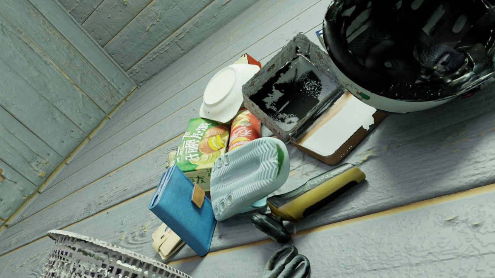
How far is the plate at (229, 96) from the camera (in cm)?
85.7
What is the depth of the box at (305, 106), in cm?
65.7
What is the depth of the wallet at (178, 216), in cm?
61.2
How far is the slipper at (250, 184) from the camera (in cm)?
57.6
